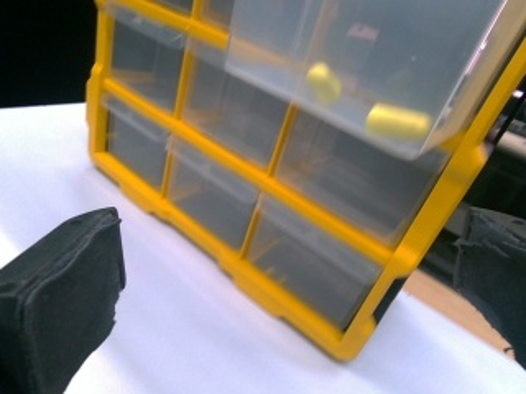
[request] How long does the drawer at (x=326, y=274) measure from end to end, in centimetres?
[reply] roughly 11.0 centimetres
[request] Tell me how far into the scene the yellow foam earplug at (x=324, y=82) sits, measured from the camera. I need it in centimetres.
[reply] roughly 16.2 centimetres
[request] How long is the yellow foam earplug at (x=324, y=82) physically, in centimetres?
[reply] roughly 2.0 centimetres
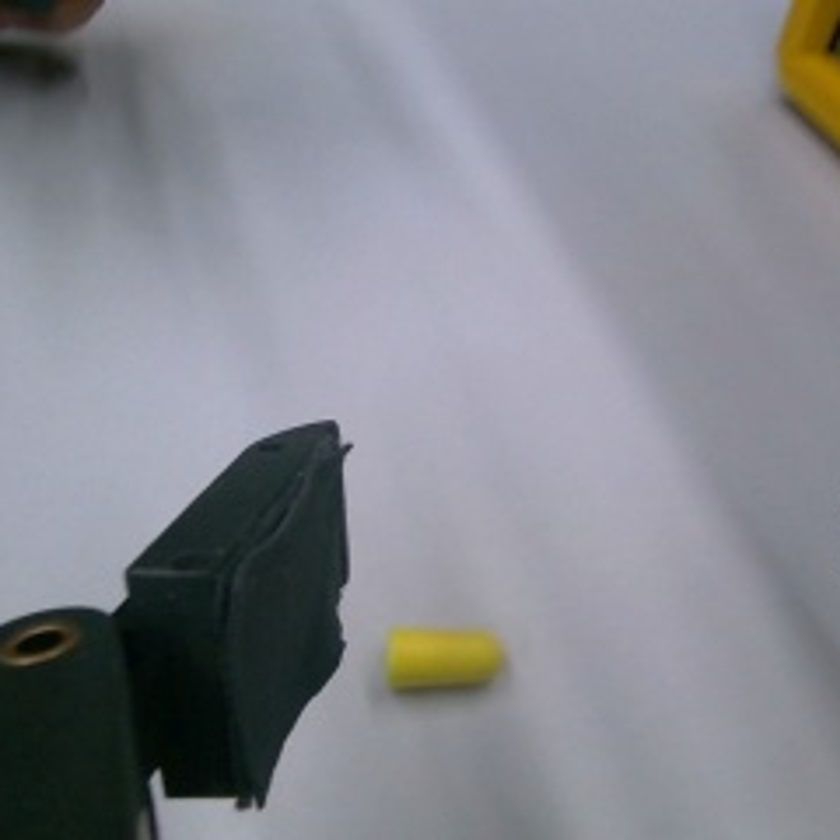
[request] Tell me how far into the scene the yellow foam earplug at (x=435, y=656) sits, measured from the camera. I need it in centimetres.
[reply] roughly 15.5 centimetres
